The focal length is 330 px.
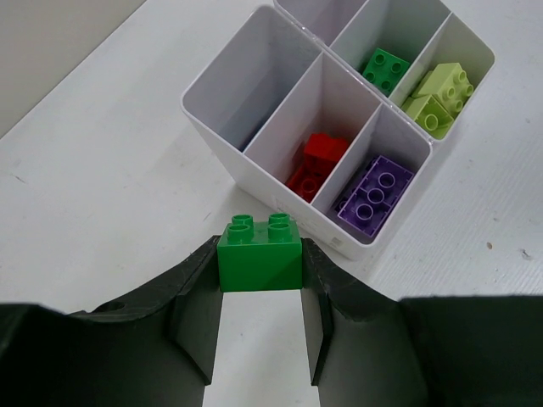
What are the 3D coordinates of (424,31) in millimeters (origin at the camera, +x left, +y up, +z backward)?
(-127, 148, -276)

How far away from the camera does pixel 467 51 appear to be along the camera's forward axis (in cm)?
26.5

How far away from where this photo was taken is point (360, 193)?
27.0cm

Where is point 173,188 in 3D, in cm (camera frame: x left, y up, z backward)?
(10.2, 2.0, -33.8)

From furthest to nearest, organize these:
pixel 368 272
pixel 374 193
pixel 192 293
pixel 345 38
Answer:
1. pixel 368 272
2. pixel 374 193
3. pixel 345 38
4. pixel 192 293

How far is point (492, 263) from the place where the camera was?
0.902 feet

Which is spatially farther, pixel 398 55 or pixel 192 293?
pixel 398 55

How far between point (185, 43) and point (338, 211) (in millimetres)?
282

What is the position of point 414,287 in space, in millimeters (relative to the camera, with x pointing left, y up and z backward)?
(-118, -67, -278)

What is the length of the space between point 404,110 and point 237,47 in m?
0.148

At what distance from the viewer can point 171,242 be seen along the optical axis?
0.321m

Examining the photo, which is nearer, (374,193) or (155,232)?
(374,193)

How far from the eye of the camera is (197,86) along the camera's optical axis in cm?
21.0

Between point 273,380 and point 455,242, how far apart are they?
7.58 inches

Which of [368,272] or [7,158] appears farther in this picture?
[7,158]

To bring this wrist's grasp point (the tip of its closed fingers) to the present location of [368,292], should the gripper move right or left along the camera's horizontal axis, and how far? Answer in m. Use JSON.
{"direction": "right", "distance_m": 0.030}

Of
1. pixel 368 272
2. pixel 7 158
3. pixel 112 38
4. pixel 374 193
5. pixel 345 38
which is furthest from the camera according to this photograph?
pixel 112 38

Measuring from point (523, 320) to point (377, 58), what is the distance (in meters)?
0.293

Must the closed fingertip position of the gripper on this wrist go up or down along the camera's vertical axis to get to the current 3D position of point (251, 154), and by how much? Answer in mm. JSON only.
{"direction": "up", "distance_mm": 51}

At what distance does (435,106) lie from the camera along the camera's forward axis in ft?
0.869

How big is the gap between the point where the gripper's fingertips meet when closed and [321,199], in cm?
9.8

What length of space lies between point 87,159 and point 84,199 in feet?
0.155

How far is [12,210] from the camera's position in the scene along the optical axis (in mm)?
357

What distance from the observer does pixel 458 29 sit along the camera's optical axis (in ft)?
0.838

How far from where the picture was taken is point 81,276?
0.323 meters

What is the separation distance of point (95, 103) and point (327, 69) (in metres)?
0.291

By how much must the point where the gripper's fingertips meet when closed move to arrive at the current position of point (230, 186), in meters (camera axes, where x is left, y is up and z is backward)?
(0.037, 0.038, -0.181)
